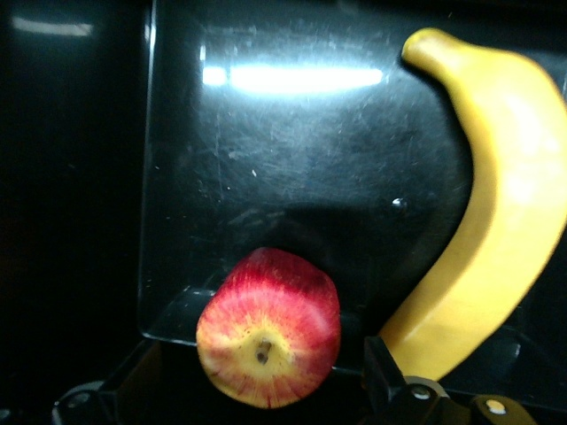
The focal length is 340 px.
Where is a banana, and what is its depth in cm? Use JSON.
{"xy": [496, 222], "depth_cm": 15.6}
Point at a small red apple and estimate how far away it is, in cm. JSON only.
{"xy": [267, 340], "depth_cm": 14.7}
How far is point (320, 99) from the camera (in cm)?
18.6
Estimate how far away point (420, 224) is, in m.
0.195
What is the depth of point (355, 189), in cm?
19.4
